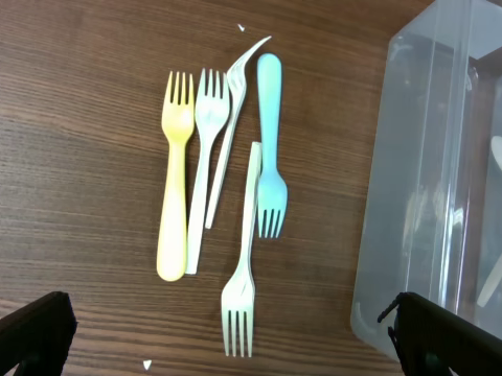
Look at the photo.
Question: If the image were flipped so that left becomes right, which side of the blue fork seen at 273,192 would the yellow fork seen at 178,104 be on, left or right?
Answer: right

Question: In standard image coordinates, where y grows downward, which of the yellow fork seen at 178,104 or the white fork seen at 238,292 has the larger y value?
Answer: the white fork

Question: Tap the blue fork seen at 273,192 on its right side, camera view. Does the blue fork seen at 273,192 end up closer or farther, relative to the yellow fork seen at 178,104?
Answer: closer

